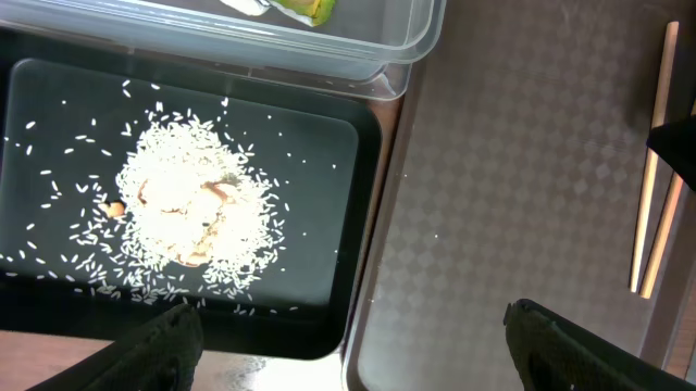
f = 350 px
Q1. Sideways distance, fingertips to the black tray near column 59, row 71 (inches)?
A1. 8.1 in left

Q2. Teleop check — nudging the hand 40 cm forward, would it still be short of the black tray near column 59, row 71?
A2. no

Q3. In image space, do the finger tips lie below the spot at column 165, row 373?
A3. no

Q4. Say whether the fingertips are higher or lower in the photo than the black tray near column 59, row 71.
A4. lower

